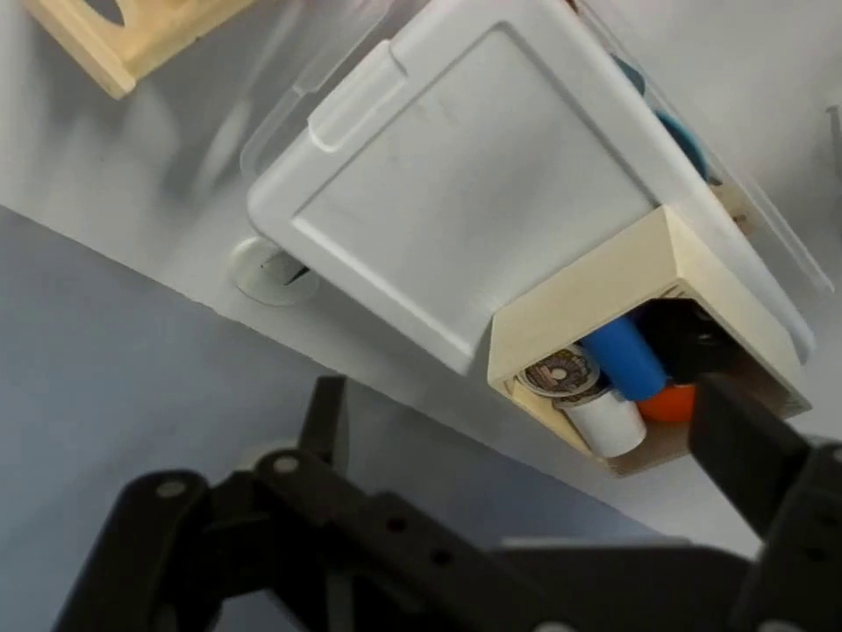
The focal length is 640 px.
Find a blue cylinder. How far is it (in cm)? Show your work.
Location: (616, 345)
Endpoints: (607, 375), (648, 345)
Span in pixels = √((648 - 607)² + (375 - 345)²) = 51 px
Actual span ≈ 2.8 cm
Distance from the camera = focal length × actual span / span in pixels = 640 × 2.8 / 51 = 35.1 cm
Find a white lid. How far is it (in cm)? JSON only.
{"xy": [483, 152], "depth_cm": 34.3}
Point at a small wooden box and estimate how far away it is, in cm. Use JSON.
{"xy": [655, 262], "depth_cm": 32.9}
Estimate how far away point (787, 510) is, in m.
0.094
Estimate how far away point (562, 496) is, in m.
0.746
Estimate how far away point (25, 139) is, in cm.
47.9
